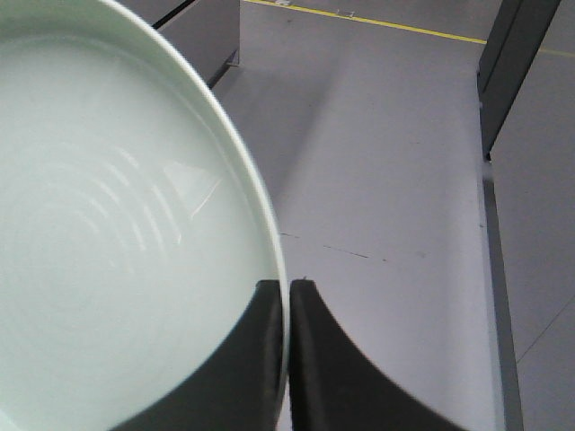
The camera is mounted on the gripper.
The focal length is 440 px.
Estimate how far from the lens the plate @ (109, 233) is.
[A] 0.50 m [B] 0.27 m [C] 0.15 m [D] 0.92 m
[C] 0.15 m
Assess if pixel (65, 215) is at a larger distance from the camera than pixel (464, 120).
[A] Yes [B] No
[B] No
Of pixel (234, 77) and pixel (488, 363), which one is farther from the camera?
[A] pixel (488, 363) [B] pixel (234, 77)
[B] pixel (234, 77)
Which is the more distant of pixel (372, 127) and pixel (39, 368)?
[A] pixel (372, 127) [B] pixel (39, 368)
[A] pixel (372, 127)
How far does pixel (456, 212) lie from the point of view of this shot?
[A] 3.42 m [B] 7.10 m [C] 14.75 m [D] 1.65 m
[D] 1.65 m
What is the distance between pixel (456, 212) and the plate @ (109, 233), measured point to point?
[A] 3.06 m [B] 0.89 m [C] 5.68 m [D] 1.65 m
[D] 1.65 m
